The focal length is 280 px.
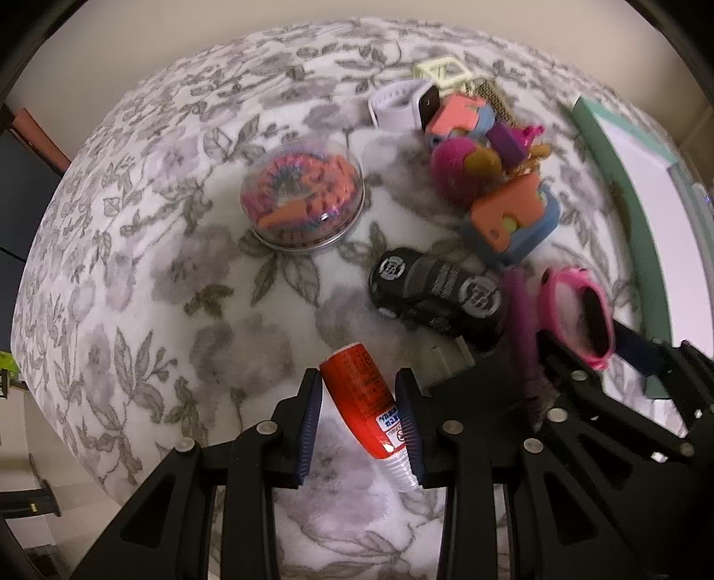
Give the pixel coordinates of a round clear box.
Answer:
(304, 208)

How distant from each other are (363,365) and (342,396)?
1.6 centimetres

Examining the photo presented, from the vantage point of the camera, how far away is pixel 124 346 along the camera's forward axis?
5.91 inches

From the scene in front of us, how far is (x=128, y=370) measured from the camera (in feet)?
0.477

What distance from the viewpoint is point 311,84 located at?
20.1 centimetres

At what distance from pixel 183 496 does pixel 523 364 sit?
142mm

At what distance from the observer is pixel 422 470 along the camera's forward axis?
6.6cm

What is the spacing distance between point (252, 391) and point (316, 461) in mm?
51

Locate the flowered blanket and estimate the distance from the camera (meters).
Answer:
(134, 277), 0.164 meters

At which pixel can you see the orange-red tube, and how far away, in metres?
(364, 404), 0.107 metres

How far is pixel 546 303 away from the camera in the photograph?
12.4 cm

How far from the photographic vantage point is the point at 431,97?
0.150 metres

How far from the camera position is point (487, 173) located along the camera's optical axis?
120 mm

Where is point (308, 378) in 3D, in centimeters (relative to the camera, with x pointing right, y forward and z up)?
(-1.9, 10.8, -2.9)

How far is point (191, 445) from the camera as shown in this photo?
63mm

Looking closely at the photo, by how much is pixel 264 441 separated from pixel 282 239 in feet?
0.321

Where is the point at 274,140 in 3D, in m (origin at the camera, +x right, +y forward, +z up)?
(-0.064, 0.182, 0.132)

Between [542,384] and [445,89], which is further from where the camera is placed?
[445,89]

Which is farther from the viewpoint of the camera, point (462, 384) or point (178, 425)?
point (178, 425)

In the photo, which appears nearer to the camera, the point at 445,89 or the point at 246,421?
the point at 246,421
